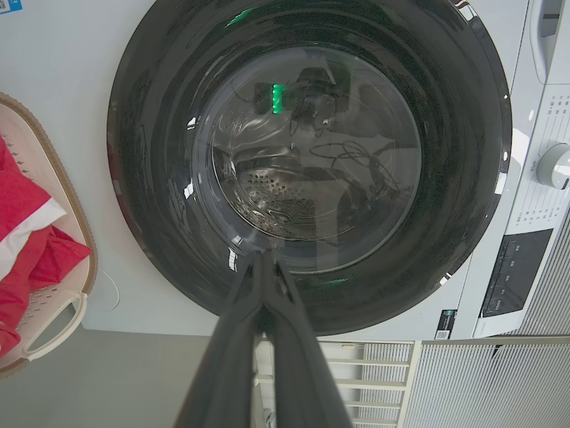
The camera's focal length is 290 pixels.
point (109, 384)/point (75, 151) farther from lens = point (109, 384)
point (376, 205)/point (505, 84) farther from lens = point (376, 205)
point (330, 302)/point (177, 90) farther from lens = point (330, 302)
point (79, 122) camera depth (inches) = 14.0
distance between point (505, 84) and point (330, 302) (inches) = 12.6
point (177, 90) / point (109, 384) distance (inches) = 26.2
